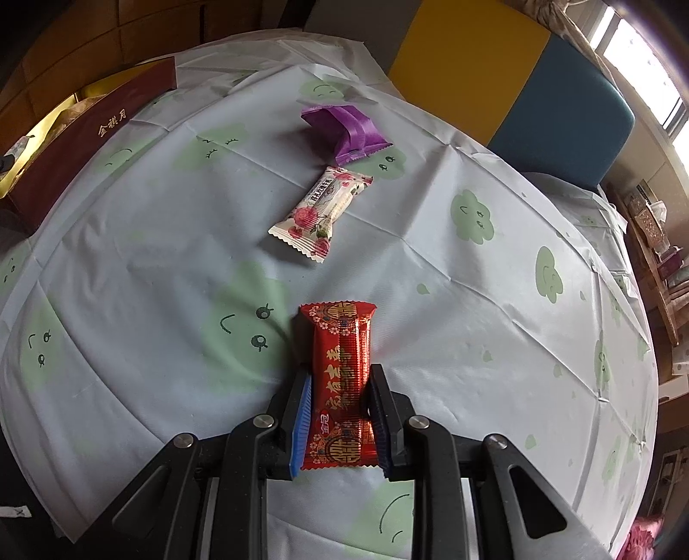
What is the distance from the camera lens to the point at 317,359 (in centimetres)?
11.2

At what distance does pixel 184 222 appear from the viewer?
0.14 m

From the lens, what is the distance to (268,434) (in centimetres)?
7.2

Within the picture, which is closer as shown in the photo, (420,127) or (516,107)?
(420,127)

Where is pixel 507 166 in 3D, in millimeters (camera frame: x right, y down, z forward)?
(215, -170, 255)

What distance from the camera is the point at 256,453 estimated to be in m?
0.06

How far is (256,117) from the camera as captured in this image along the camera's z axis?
0.622 ft

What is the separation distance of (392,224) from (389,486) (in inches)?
6.09

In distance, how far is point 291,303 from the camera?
131 mm

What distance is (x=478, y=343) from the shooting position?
147 mm

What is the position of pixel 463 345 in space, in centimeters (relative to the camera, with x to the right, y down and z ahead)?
(7.5, 2.7, 14.4)

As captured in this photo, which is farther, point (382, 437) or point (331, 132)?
point (331, 132)

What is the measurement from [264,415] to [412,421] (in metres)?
0.05

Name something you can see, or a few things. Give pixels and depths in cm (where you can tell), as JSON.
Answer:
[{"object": "purple packet", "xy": [344, 131], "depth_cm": 16.6}, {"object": "tablecloth", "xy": [473, 327], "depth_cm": 15.0}, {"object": "flowered packet", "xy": [321, 213], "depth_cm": 14.3}, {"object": "red packet", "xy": [342, 379], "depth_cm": 10.8}, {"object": "dark red wall", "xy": [86, 142]}]

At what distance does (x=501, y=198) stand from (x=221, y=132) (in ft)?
0.89

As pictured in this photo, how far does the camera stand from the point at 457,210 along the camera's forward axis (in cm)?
19.1

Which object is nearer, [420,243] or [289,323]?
[289,323]

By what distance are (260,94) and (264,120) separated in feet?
0.15
